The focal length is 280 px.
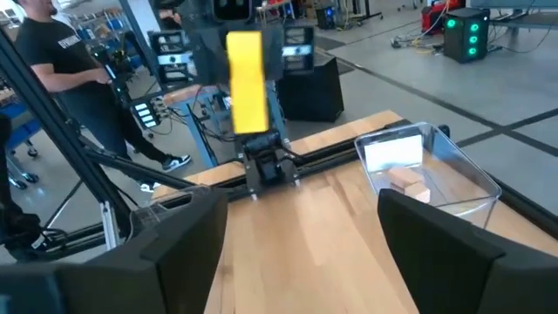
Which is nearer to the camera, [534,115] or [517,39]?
[534,115]

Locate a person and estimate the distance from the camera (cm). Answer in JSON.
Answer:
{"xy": [52, 78], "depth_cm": 159.1}

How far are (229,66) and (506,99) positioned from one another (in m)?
2.83

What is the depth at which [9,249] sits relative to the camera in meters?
0.62

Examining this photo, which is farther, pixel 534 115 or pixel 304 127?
pixel 304 127

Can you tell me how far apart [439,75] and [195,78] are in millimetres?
3380

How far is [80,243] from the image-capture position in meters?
0.67

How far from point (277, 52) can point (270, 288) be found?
0.36m

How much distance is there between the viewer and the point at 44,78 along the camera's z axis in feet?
5.14

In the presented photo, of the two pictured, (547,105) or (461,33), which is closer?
(547,105)

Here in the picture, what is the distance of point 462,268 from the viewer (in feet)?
0.21

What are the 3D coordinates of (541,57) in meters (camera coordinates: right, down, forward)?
(2.655, -0.985, 2.782)

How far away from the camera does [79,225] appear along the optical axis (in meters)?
2.36

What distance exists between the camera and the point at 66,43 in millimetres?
1642

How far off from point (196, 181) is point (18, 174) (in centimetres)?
371.7

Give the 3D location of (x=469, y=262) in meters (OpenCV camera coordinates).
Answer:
(0.043, 0.024, 0.062)

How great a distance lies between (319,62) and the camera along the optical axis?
259.5cm

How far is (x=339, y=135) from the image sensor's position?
795 mm
